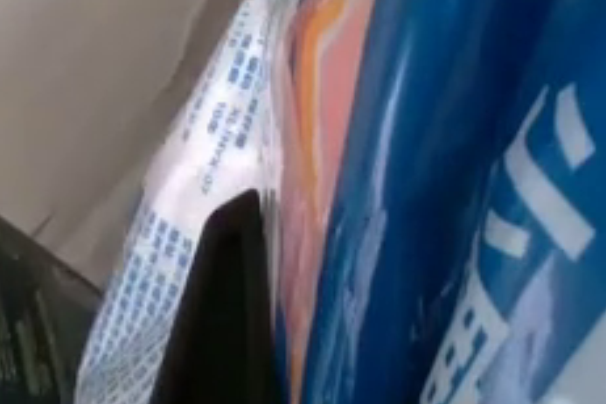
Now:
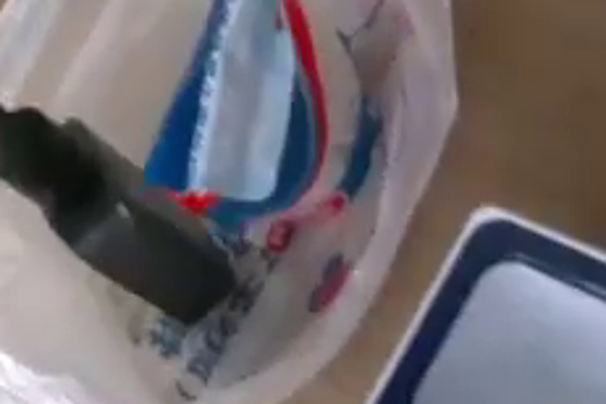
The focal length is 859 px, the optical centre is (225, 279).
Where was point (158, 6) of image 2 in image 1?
out of view
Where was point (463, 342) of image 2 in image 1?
out of view
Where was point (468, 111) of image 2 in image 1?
out of view
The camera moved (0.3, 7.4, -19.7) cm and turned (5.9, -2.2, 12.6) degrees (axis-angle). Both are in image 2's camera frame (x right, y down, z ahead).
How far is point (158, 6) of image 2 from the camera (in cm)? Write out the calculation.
In image 1: out of view, so can't triangulate
Estimated depth ~ 45.8 cm
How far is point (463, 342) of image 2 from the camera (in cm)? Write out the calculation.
In image 1: out of view, so can't triangulate
Estimated depth ~ 32.6 cm
